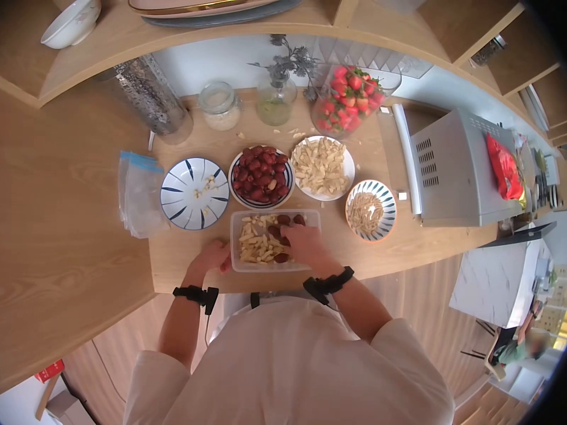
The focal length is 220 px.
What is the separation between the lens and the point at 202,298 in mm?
463

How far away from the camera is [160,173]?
57.1cm

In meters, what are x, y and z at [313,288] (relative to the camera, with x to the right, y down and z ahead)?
(0.066, 0.164, 0.448)

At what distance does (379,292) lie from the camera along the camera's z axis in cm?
152.4

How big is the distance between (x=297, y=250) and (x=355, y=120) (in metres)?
0.371

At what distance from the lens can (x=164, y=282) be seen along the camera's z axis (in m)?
0.571

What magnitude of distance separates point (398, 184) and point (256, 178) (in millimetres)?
471

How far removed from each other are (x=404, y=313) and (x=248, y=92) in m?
1.917

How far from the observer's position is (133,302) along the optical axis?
42.9 centimetres

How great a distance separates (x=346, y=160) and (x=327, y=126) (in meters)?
0.114

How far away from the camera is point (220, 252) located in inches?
21.17

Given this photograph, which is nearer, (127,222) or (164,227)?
(127,222)

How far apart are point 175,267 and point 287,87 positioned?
588 millimetres

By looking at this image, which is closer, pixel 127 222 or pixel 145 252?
pixel 127 222

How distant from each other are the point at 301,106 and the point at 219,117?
26.2 centimetres

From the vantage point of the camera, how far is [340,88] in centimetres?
41.9

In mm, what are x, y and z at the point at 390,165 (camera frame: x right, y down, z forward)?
(363, -156, 659)

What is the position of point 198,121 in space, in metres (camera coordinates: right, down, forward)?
(-0.256, -0.283, 0.593)

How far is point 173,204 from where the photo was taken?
1.849 feet

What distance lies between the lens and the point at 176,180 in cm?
55.3
